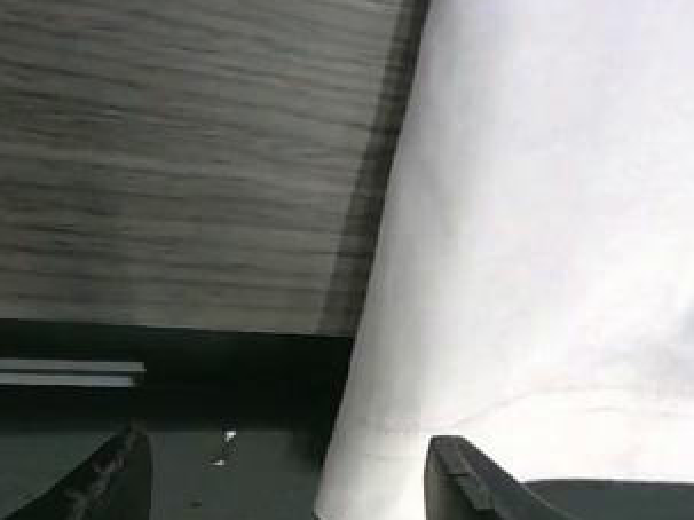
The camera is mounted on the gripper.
Prompt: Tell me the distance from the viewpoint to point (294, 248).
1: 0.054 m
2: 0.108 m
3: 0.153 m
4: 0.076 m
Response: 3

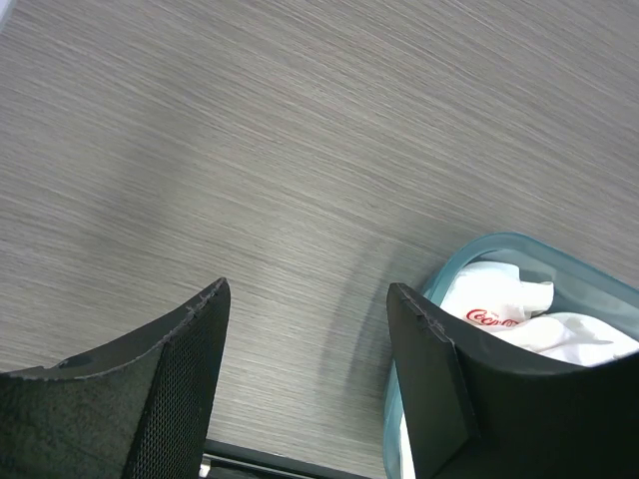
Prompt: Tell me the distance from the viewpoint to point (365, 243).
1: 0.220 m
2: 0.377 m
Response: 2

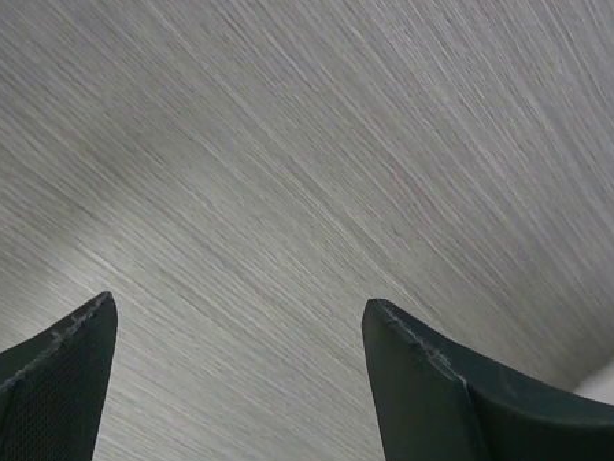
Prompt: Tell me the distance from the viewpoint to point (336, 302).
1: 0.714 m
2: 0.081 m
3: 0.345 m
4: 0.167 m
Response: 3

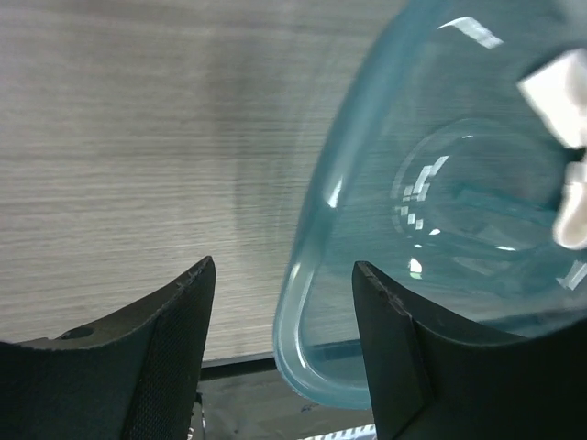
Prompt: Tell me the distance from the viewpoint to point (401, 220).
1: 0.149 m
2: 0.245 m
Response: 2

